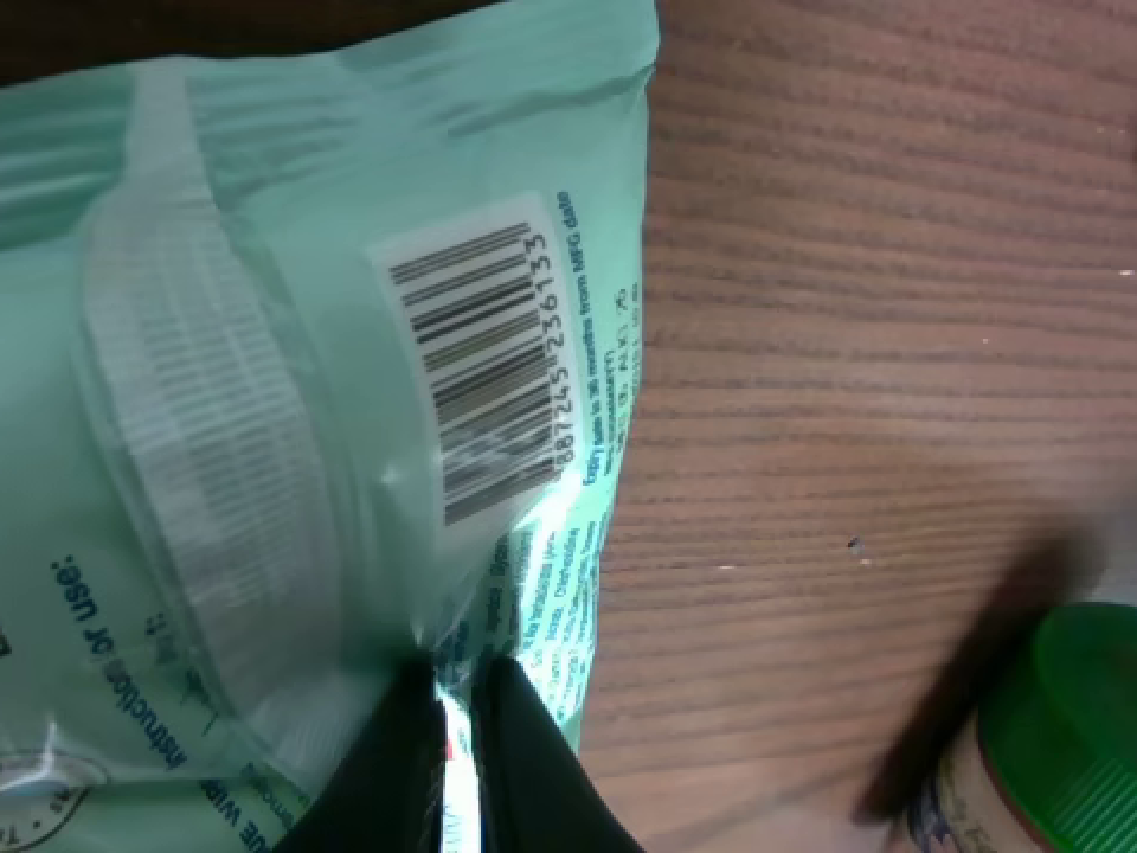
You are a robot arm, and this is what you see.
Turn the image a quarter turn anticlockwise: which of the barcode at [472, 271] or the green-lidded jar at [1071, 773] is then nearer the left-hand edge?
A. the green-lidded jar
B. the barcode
B
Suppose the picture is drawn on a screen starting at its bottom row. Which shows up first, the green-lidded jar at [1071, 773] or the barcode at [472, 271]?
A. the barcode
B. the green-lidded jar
B
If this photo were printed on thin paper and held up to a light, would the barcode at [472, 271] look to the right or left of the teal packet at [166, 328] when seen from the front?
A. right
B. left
A
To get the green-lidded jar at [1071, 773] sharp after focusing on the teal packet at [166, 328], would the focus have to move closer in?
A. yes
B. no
B
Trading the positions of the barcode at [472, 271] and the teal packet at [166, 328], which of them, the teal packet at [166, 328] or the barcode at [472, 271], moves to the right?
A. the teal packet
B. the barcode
A
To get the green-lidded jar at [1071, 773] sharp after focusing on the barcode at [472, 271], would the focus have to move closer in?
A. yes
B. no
B
